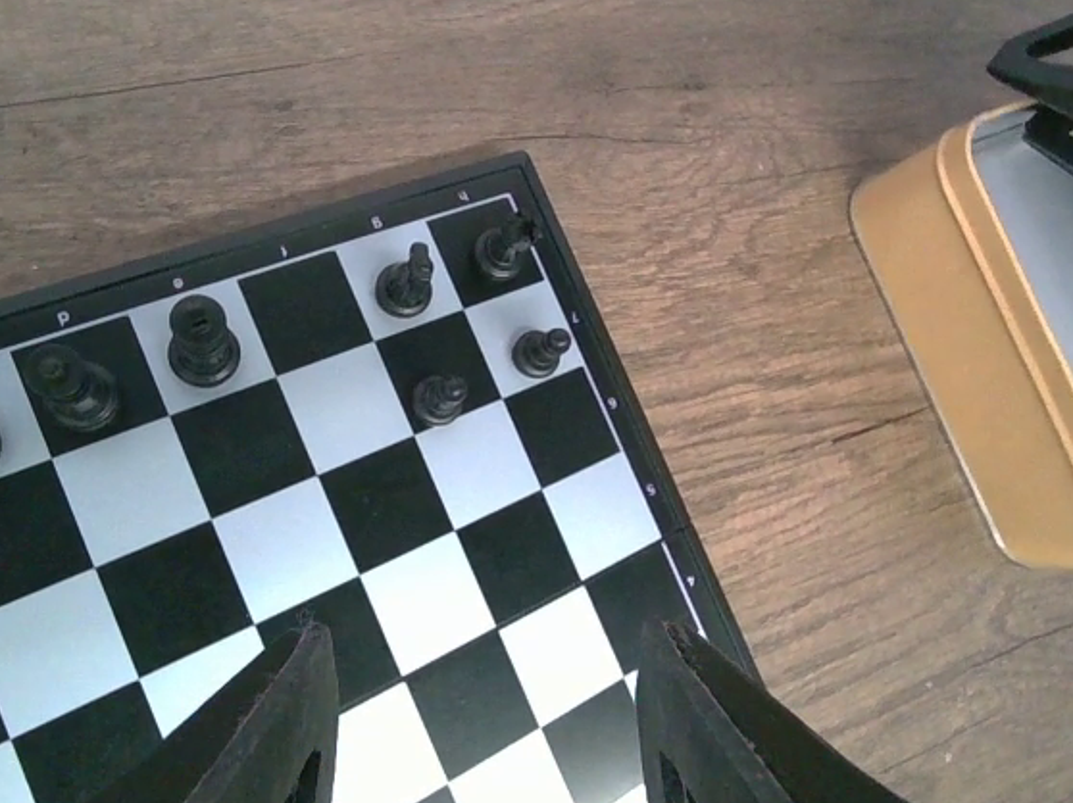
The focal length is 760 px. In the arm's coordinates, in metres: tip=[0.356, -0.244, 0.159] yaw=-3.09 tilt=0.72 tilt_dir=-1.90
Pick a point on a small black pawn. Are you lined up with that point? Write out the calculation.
Small black pawn: pixel (539, 350)
Where the gripper would land if lowered straight down: (350, 613)
Gap right in the picture ≈ 0.056 m
Gap up in the picture ≈ 0.080 m
Picture right, in the arm's axes = (cos(yaw), sin(yaw)) = (cos(-3.09), sin(-3.09)) = (-0.999, -0.052)
Picture up, in the arm's axes = (-sin(yaw), cos(yaw)) = (0.052, -0.999)
Move = gap right * picture right + gap up * picture up = 0.056 * (-0.999, -0.052) + 0.080 * (0.052, -0.999) = (-0.052, -0.083) m
Goal = tip + move = (0.356, -0.244) + (-0.052, -0.083) = (0.304, -0.327) m
Length of the move = sqrt((-0.052)^2 + (-0.083)^2) = 0.098 m
Lined up (within 0.02 m)? 0.098 >= 0.02, so no
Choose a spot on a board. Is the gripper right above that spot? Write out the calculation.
Board: pixel (60, 602)
Where the gripper would land if lowered straight down: (350, 613)
Gap right in the picture ≈ -0.076 m
Gap up in the picture ≈ 0.004 m
Picture right, in the arm's axes = (cos(yaw), sin(yaw)) = (cos(-3.09), sin(-3.09)) = (-0.999, -0.052)
Picture up, in the arm's axes = (-sin(yaw), cos(yaw)) = (0.052, -0.999)
Move = gap right * picture right + gap up * picture up = -0.076 * (-0.999, -0.052) + 0.004 * (0.052, -0.999) = (0.076, 0.000) m
Goal = tip + move = (0.356, -0.244) + (0.076, 0.000) = (0.432, -0.244) m
Length of the move = sqrt(0.076^2 + 0.000^2) = 0.076 m
Lined up (within 0.02 m)? 0.076 >= 0.02, so no
